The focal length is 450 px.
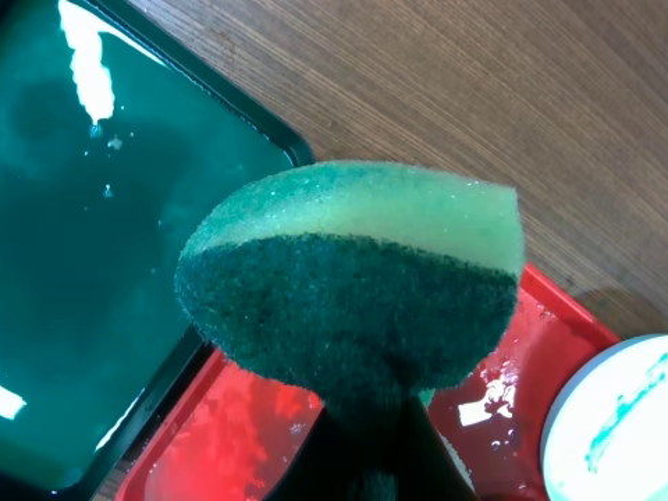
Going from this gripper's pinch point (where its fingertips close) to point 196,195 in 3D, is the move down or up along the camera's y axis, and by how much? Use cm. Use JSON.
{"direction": "up", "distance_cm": 6.7}

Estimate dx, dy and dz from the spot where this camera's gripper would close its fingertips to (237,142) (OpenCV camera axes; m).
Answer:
(-0.066, -0.099, 0.183)

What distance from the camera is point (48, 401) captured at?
0.281 m

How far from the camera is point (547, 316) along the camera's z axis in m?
0.333

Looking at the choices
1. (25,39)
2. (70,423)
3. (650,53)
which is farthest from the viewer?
(650,53)

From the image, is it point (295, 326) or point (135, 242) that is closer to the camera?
point (295, 326)

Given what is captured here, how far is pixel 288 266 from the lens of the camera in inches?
2.86

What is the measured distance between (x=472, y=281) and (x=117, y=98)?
25.9 cm

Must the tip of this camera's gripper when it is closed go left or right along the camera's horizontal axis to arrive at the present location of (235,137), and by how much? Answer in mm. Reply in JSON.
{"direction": "left", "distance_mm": 67}

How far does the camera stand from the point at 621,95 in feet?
1.059

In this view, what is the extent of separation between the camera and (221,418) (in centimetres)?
30.1

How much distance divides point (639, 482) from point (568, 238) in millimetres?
225

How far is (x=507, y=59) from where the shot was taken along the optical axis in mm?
305

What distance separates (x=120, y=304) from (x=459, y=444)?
0.841ft

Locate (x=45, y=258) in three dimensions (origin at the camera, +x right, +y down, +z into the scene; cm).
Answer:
(-16.2, 0.4, 27.0)

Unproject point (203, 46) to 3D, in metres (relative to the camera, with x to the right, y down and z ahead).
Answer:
(-0.076, -0.120, 0.272)

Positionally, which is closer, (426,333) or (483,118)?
(426,333)

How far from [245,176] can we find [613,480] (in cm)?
38.3

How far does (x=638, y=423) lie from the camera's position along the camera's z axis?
34.5 centimetres

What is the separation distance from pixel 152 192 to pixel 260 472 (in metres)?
0.196

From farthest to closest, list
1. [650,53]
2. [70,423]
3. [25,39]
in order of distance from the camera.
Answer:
[650,53], [70,423], [25,39]

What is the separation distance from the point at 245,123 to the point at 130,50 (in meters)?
0.072

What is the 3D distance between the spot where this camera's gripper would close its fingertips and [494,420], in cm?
28.6

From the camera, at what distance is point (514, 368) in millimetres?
334

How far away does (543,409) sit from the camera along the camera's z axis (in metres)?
0.344

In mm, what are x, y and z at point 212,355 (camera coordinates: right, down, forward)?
(-75, 66, 291)

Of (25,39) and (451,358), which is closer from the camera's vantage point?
(451,358)
